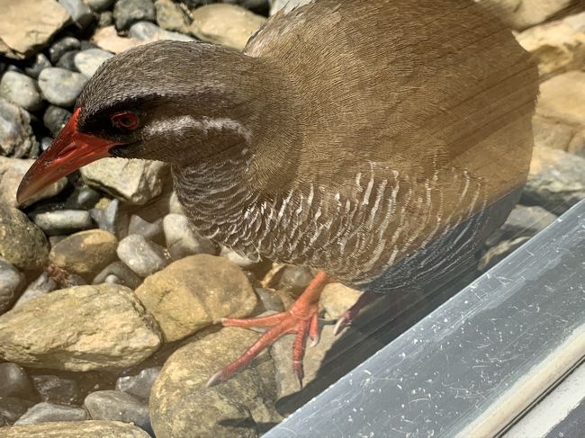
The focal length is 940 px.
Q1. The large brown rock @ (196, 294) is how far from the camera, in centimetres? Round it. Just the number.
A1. 69

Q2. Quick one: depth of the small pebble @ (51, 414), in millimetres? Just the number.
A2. 628

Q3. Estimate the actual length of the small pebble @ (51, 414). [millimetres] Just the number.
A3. 48

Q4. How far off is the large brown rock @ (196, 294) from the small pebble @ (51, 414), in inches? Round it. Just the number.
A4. 5

